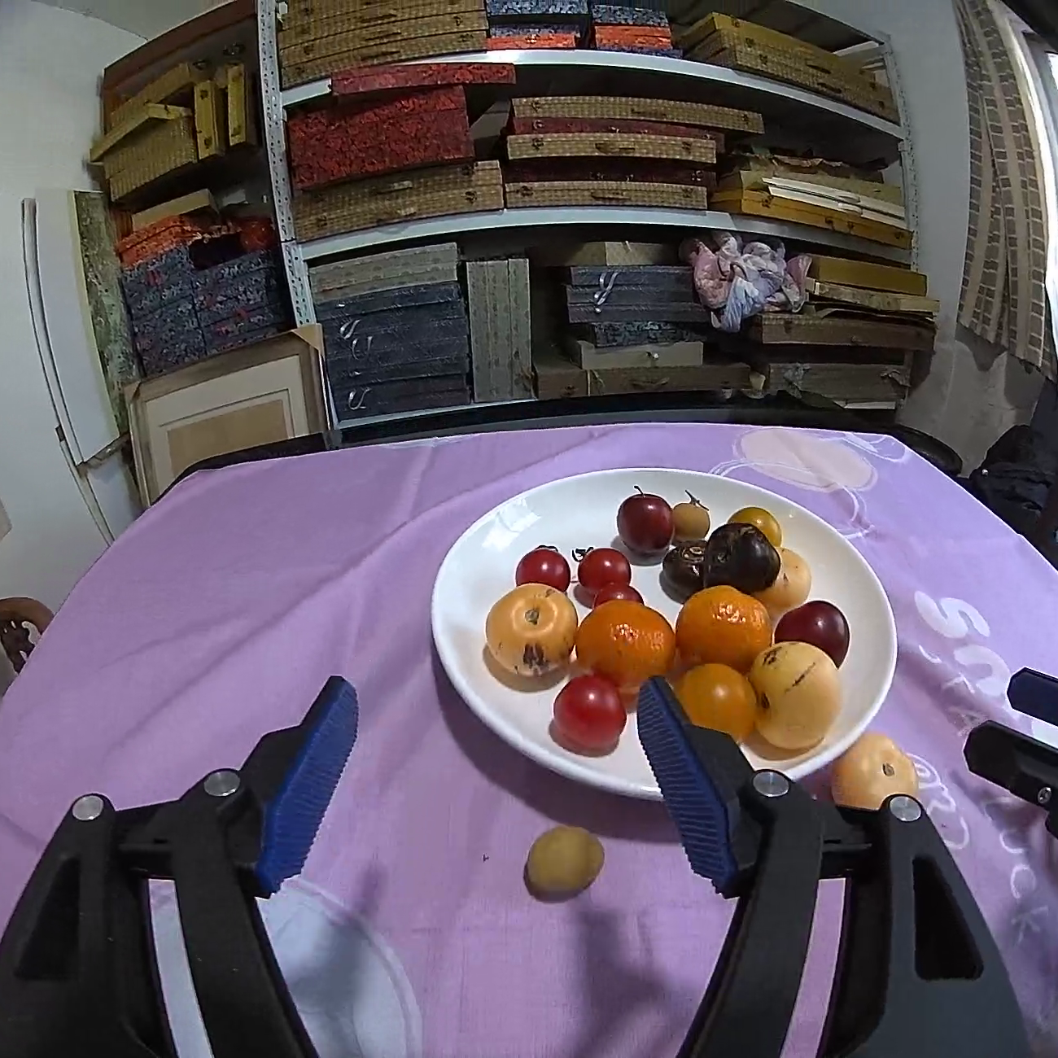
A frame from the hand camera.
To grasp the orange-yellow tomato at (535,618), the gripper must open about 4 cm.
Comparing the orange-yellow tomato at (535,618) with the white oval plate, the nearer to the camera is the orange-yellow tomato.
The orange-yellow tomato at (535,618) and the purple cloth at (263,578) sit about 24 cm from each other.
